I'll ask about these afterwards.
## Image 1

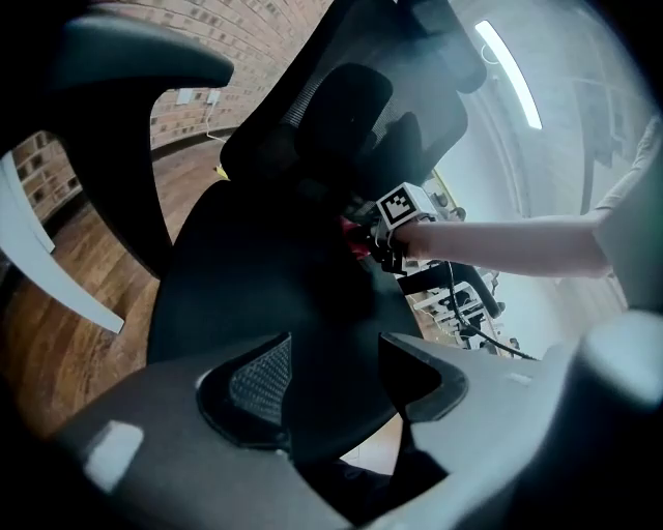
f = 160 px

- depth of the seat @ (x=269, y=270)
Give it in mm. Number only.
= 206
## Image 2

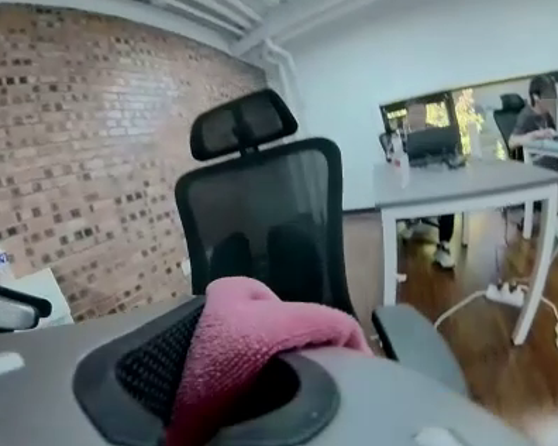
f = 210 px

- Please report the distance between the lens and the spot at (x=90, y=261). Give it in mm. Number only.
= 834
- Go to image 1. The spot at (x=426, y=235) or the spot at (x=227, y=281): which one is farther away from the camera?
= spot at (x=426, y=235)
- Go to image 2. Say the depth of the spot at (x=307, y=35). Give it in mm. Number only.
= 2149
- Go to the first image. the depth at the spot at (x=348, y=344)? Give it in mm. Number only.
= 220
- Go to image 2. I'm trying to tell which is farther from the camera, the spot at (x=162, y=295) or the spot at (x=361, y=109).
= spot at (x=361, y=109)
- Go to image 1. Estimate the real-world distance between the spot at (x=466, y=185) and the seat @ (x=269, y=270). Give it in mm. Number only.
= 3738
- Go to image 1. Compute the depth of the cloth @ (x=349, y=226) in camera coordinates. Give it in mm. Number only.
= 378
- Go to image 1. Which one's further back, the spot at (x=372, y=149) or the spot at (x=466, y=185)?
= spot at (x=466, y=185)
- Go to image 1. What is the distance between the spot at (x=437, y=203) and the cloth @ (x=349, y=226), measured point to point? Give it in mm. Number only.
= 2598
